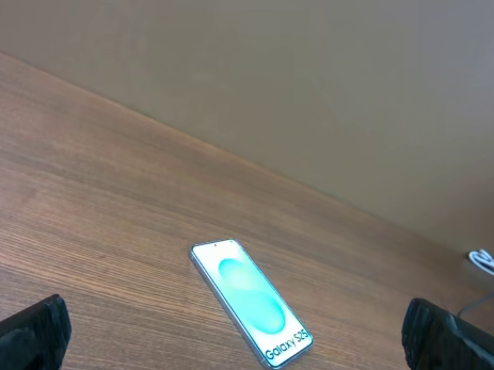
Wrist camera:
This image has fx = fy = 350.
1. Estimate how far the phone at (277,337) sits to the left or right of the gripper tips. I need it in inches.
Right by 1.4 inches
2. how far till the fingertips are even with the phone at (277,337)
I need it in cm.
16.1 centimetres
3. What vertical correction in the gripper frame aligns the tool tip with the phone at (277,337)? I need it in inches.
Down by 7.6 inches
